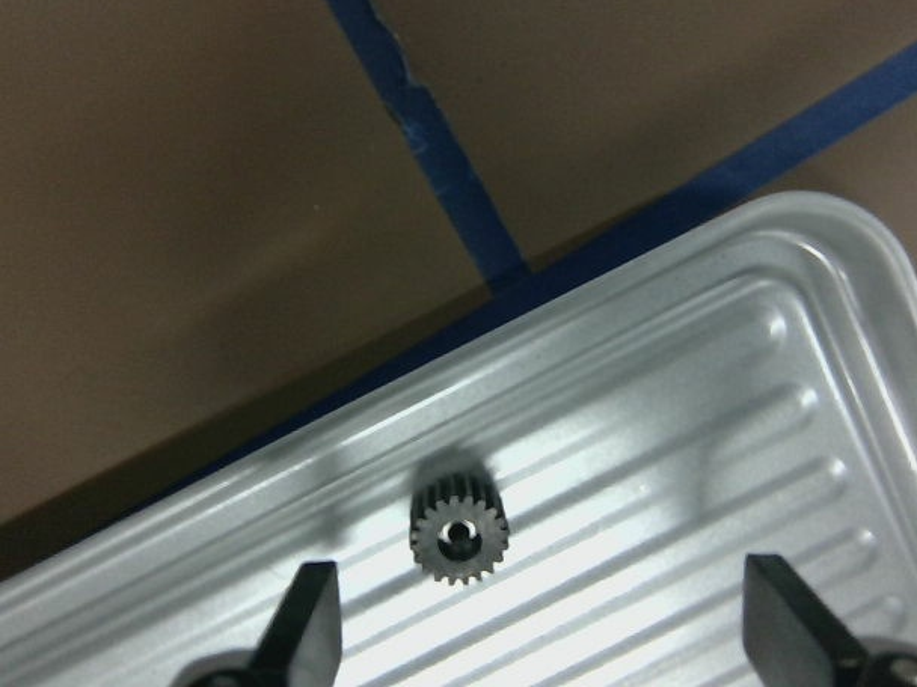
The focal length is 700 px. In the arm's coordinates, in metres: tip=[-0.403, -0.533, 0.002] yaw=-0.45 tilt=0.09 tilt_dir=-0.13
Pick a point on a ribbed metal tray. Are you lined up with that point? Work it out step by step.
Ribbed metal tray: pixel (742, 392)
Going straight down, the gripper lands at: (533, 567)
Error right in the picture ≈ 0.050 m
Error up in the picture ≈ 0.040 m
Picture right, in the arm's axes = (cos(yaw), sin(yaw)) = (cos(-0.45), sin(-0.45)) = (0.900, -0.435)
Picture up, in the arm's axes = (-sin(yaw), cos(yaw)) = (0.435, 0.900)
Move = error right * picture right + error up * picture up = 0.050 * (0.900, -0.435) + 0.040 * (0.435, 0.900) = (0.062, 0.014) m
New position = tip + move = (-0.403, -0.533) + (0.062, 0.014) = (-0.341, -0.519) m
Distance to move = sqrt(0.062^2 + 0.014^2) = 0.064 m
Lined up (within 0.02 m)? 0.064 >= 0.02, so no
